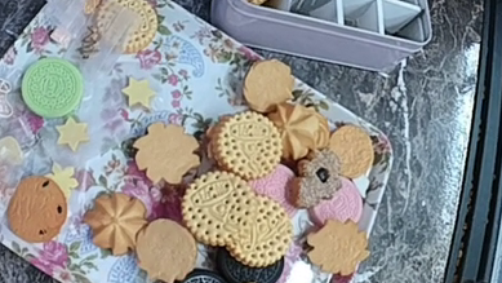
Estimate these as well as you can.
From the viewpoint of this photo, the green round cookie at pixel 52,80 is 27.1 centimeters away.
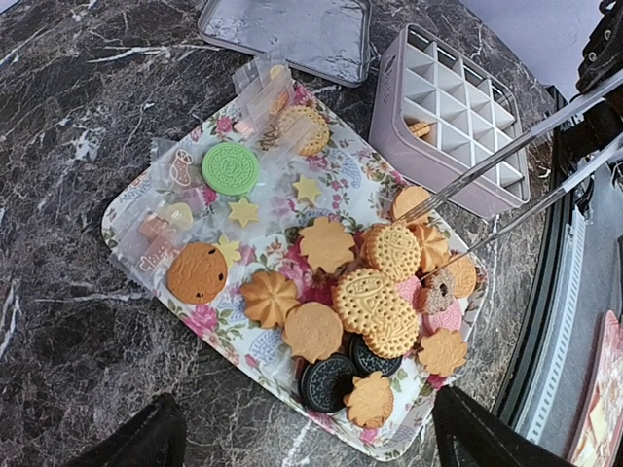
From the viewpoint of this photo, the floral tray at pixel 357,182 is 29.2 centimeters away.
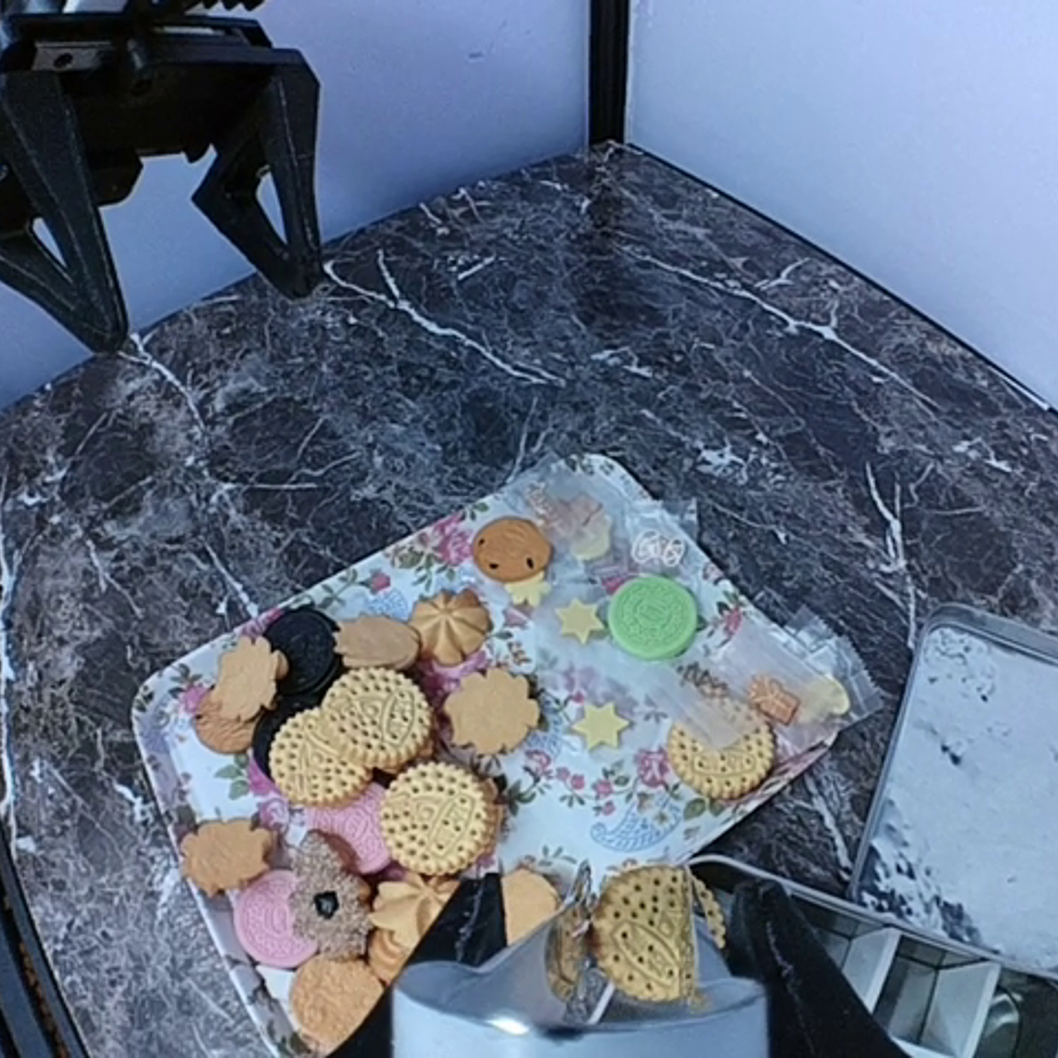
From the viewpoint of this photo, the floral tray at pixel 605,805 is 31.8 centimeters away.
